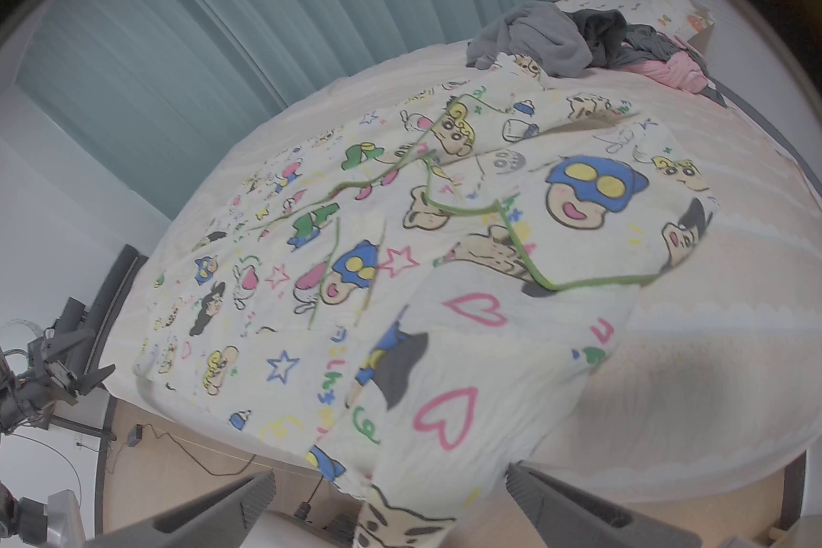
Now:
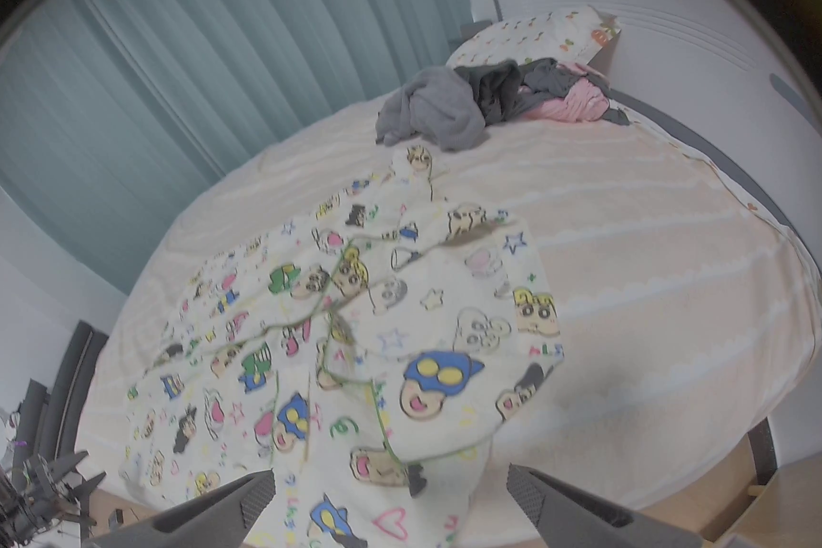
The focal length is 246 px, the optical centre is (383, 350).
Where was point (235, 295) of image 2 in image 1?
[298, 175]
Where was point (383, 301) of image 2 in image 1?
[495, 169]
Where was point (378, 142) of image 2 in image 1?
[469, 65]
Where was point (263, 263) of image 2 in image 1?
[336, 145]
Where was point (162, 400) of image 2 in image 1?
[191, 285]
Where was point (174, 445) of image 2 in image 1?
[192, 327]
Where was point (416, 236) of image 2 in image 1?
[532, 112]
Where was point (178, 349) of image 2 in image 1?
[221, 235]
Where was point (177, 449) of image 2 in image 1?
[194, 331]
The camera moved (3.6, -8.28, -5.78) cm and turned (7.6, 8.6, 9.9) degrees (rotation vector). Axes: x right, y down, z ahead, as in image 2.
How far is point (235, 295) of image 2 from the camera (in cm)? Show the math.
Same point in image 1: (298, 175)
Lens distortion: too large to triangulate
Estimated depth: about 32.9 cm
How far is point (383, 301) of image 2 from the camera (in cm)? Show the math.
Same point in image 1: (495, 169)
Lens distortion: too large to triangulate
Estimated depth: about 23.5 cm
